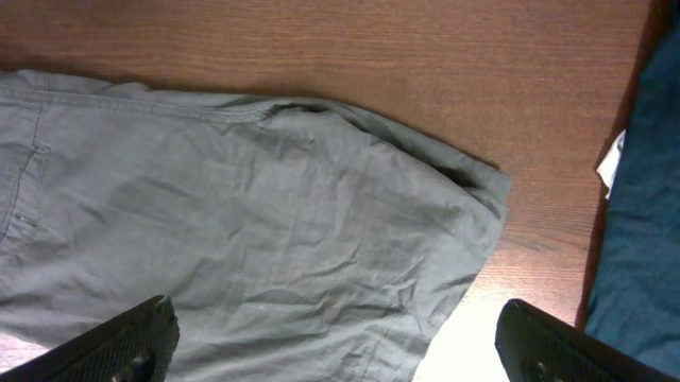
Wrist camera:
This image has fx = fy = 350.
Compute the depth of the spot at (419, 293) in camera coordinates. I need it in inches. The camera is 13.6 inches from the spot at (419, 293).
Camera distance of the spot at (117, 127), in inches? That's 13.4 inches.
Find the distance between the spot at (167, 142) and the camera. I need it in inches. Around 13.4 inches.
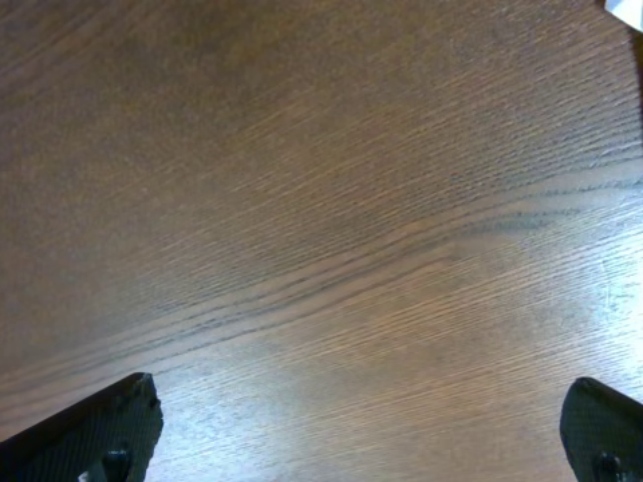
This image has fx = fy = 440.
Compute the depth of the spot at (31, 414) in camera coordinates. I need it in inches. The camera is 13.1 inches from the spot at (31, 414).
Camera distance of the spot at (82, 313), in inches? That's 11.3 inches.
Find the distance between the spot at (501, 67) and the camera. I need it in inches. Around 7.3 inches.
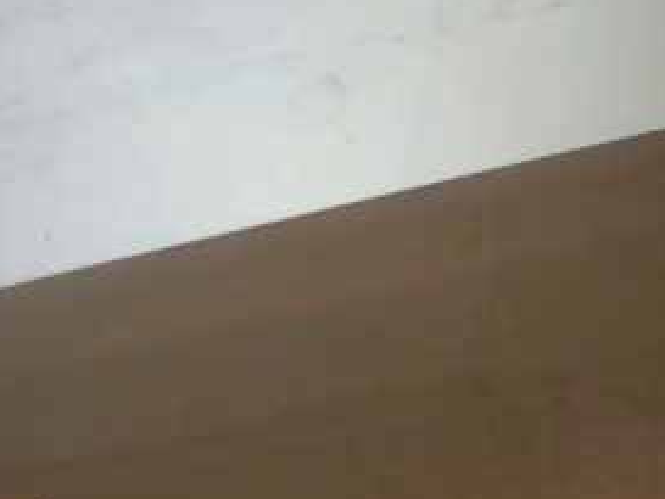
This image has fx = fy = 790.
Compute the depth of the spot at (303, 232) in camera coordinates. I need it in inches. The camera is 24.5 inches from the spot at (303, 232).
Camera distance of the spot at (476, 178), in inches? That's 24.0 inches.
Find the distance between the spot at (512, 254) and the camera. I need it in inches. Around 19.4 inches.
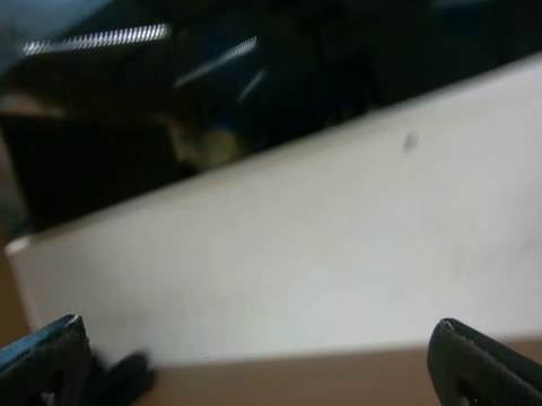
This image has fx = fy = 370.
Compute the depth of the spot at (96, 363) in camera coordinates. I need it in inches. The camera is 35.5 inches from the spot at (96, 363).
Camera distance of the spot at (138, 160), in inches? That's 35.3 inches.
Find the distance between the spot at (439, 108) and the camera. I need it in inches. Around 22.6 inches.
